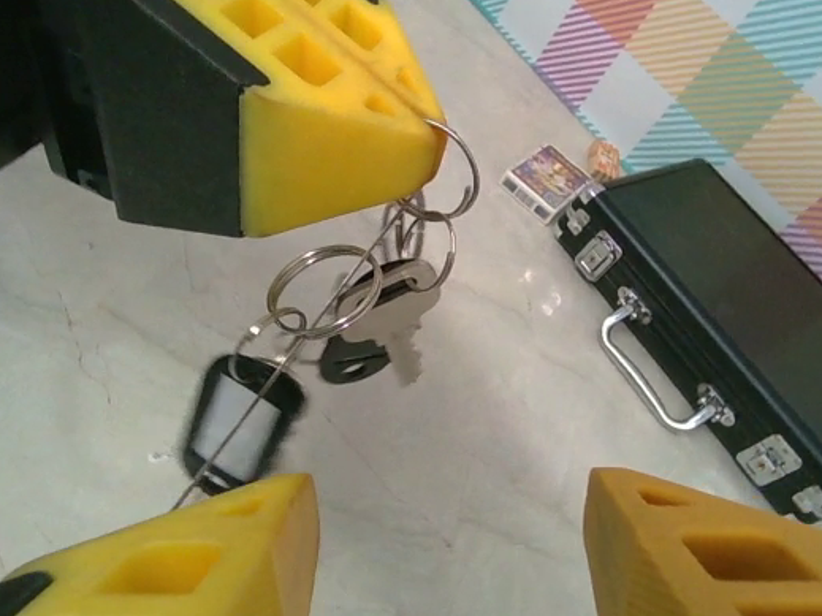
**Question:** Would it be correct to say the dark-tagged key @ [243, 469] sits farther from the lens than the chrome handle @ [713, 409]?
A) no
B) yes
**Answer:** A

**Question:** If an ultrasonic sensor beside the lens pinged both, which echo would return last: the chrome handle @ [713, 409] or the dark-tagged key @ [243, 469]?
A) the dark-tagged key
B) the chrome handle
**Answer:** B

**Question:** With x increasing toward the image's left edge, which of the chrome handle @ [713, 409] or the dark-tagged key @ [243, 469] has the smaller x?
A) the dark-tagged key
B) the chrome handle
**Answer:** B

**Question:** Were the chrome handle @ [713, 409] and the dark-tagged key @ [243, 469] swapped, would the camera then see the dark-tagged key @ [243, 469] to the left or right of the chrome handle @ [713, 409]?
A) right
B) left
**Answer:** A

